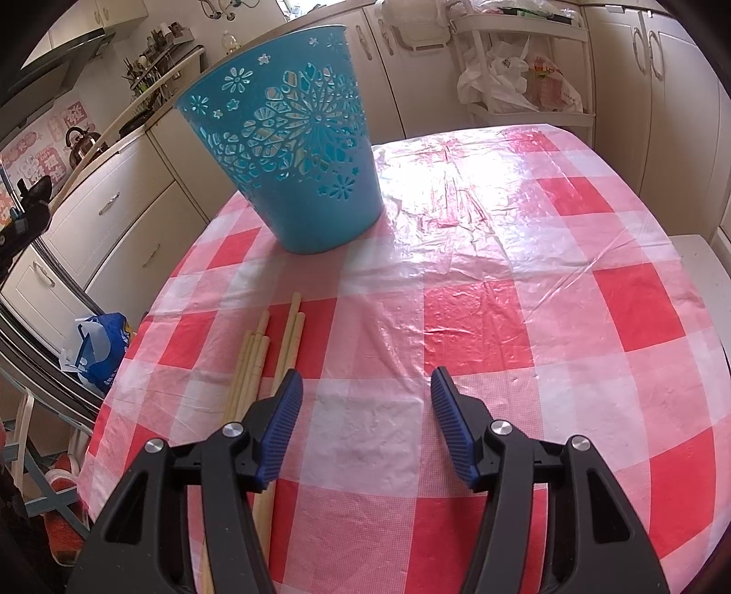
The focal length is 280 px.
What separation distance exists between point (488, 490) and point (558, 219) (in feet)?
0.604

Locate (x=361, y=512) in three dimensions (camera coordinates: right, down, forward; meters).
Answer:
(-0.003, 0.088, 0.096)

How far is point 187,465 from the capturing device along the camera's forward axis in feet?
0.206

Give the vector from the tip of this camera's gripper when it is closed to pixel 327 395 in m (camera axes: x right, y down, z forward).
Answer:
(-0.022, 0.009, 0.010)

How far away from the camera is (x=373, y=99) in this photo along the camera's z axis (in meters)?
0.778

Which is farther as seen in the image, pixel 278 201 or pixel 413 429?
pixel 278 201

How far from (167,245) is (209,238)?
110.2 cm

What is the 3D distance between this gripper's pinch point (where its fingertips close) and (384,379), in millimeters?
10

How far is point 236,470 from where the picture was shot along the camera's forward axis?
0.206 ft

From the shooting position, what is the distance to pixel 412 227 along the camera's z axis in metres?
0.203

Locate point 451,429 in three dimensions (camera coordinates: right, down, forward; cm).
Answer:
(2.9, 4.3, 8.9)

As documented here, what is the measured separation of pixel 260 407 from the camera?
9.3 cm

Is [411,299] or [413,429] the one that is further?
[411,299]

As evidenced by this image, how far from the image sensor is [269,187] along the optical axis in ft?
0.547

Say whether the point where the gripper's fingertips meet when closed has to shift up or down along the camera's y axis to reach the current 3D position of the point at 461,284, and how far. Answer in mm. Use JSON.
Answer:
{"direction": "up", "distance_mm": 49}

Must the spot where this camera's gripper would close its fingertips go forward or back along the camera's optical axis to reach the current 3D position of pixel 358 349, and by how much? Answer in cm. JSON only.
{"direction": "forward", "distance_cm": 2.2}

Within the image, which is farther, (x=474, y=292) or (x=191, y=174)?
(x=191, y=174)

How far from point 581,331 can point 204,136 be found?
252 millimetres

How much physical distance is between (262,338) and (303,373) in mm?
41

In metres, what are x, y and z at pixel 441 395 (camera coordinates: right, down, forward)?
(0.029, 0.035, 0.105)

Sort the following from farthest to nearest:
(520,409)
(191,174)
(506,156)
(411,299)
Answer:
(191,174) > (506,156) > (411,299) > (520,409)

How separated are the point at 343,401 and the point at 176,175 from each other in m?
1.519

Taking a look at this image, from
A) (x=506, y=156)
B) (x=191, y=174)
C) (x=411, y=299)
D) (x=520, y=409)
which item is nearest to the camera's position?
(x=520, y=409)

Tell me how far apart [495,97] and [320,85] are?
652 millimetres

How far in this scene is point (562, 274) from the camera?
13.6 centimetres

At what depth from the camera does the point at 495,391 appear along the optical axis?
11.3 cm

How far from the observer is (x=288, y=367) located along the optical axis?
0.153 meters
